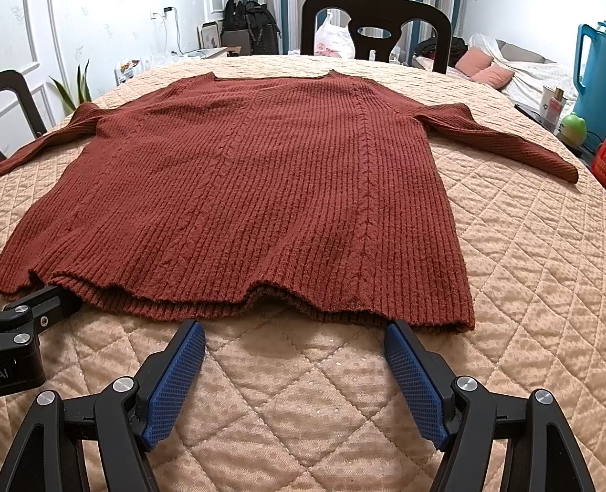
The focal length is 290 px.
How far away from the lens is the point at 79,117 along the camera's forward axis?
25.8 cm

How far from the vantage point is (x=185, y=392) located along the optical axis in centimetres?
8.4

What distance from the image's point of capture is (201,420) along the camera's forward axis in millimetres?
84

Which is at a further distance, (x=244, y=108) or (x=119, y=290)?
(x=244, y=108)

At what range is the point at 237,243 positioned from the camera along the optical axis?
131 millimetres

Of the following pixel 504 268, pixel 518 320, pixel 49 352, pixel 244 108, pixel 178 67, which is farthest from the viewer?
pixel 178 67

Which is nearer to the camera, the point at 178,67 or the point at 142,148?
the point at 142,148

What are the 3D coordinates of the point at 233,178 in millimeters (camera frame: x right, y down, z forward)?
(-42, -41, 169)

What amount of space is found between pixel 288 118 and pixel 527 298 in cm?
22.1

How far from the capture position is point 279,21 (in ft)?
10.23

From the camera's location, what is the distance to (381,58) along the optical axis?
2.059ft

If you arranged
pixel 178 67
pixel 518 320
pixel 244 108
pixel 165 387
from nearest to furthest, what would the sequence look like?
pixel 165 387, pixel 518 320, pixel 244 108, pixel 178 67

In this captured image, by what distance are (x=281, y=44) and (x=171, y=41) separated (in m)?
1.96

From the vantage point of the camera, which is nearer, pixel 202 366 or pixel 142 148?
pixel 202 366

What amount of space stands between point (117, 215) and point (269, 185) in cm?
9.2

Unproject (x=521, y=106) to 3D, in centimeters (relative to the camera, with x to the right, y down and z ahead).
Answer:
(46.9, -29.8, 44.5)

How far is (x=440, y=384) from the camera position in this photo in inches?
2.77

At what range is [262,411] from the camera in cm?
9.0

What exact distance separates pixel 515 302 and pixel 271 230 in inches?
5.18

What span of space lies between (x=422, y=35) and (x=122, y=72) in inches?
147.26

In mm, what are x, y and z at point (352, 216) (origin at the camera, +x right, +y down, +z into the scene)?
(24, -14, 142)

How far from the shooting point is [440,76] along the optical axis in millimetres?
484

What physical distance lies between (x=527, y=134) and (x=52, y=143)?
63.8cm
